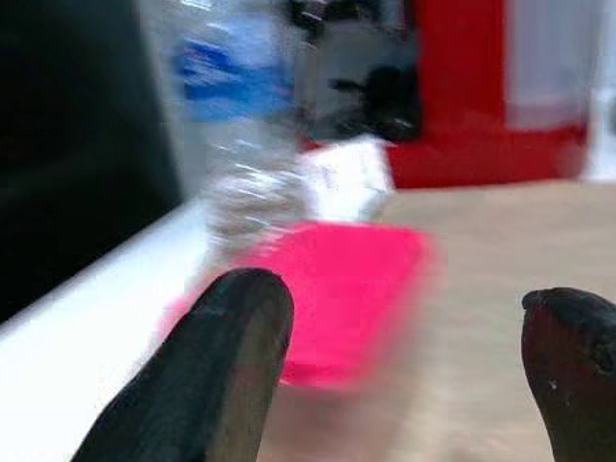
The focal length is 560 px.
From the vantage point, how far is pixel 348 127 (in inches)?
21.00

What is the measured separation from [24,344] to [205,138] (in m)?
0.149

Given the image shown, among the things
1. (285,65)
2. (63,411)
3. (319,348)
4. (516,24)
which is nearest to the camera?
(319,348)

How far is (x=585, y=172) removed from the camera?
45.7 centimetres

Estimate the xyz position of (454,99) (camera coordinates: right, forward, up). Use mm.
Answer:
(114, 425, 102)

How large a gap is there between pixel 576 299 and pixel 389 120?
399 mm

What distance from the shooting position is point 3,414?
0.839 feet

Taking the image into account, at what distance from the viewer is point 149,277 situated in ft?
1.231

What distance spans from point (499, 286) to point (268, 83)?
0.533ft

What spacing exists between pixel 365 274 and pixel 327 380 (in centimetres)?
5.2

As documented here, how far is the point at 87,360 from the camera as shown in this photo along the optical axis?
0.287 meters

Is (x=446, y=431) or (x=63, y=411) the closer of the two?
(x=446, y=431)

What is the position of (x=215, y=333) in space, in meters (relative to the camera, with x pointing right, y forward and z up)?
(-0.012, 0.073, -0.013)

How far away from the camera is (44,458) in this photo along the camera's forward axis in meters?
0.225

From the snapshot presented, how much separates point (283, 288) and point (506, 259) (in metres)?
0.254

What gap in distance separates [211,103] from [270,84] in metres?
0.031

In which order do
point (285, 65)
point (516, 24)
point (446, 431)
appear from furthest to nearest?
point (516, 24)
point (285, 65)
point (446, 431)

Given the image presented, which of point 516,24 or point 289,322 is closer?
point 289,322

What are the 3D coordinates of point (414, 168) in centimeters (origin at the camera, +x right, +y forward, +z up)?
(8.8, 45.2, 5.2)

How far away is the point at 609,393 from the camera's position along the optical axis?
0.216ft

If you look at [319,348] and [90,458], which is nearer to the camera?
[90,458]

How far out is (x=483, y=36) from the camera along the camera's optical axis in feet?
1.312

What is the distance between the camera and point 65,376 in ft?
0.911
